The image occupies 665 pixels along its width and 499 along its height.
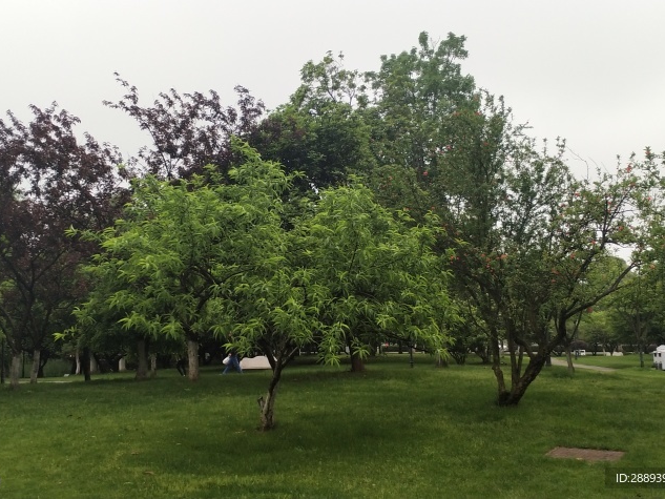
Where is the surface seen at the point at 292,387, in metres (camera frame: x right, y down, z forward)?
(-1.57, 5.36, 24.01)

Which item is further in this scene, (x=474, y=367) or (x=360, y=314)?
(x=474, y=367)

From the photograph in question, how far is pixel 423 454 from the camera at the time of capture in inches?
516

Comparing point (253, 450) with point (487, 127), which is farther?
point (487, 127)

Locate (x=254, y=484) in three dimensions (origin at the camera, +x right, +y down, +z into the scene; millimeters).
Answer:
(-1357, 4093, 10702)

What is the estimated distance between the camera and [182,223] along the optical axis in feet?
42.0

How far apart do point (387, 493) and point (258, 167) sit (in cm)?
812

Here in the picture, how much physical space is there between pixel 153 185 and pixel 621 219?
41.9ft

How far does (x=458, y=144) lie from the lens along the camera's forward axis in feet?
62.6

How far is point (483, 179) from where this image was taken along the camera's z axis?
18.8 m

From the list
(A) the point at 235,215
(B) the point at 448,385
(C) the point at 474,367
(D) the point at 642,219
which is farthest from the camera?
(C) the point at 474,367

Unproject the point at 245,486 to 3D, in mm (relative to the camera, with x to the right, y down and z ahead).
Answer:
(-1506, 4088, 10589)

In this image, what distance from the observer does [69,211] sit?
86.3 ft

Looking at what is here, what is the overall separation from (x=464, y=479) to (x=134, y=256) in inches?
307

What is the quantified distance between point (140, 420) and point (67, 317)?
21331mm

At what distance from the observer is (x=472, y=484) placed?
10.9 m

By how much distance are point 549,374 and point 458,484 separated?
2131cm

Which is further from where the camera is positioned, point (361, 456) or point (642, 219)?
point (642, 219)

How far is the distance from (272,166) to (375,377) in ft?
48.9

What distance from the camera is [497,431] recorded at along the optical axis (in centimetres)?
1540

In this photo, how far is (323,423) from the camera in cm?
1591

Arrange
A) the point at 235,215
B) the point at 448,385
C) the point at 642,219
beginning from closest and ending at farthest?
the point at 235,215 < the point at 642,219 < the point at 448,385

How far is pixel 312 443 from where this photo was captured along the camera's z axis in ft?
45.8
